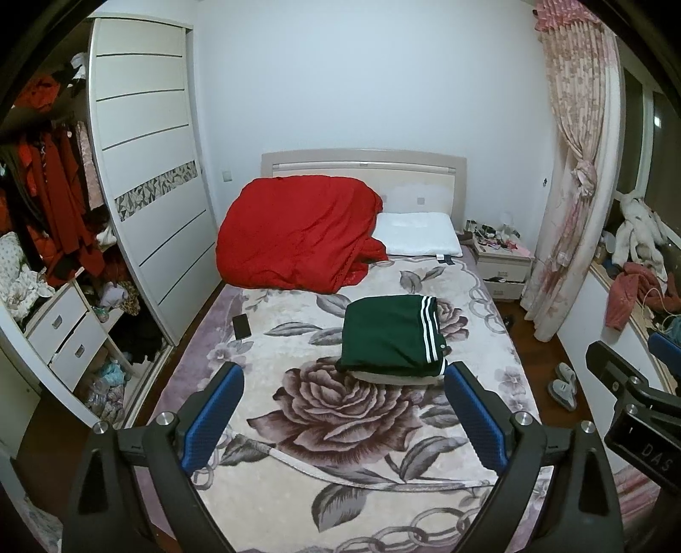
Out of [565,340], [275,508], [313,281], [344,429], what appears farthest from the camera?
[565,340]

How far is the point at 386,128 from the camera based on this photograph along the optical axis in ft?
5.300

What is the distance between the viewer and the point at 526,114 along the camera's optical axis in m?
1.317

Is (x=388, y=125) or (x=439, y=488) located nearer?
(x=439, y=488)

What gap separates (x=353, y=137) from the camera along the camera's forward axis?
168.4 cm

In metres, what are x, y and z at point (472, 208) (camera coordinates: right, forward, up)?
(1.063, 1.885, 0.658)

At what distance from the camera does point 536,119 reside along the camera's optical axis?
4.309 ft

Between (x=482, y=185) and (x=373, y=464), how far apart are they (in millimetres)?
2060

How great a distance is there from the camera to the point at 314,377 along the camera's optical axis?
2.236 ft

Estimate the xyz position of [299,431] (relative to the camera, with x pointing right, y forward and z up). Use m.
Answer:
(-0.100, 0.544, -0.337)

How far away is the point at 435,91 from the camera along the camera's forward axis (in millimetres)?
1390

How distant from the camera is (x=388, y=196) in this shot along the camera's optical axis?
1757 mm

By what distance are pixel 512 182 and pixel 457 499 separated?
220.3cm

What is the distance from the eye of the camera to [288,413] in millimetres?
591

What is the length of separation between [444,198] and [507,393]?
1.500 m

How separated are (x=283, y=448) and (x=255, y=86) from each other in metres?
2.183

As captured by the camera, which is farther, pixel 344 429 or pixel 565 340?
pixel 565 340
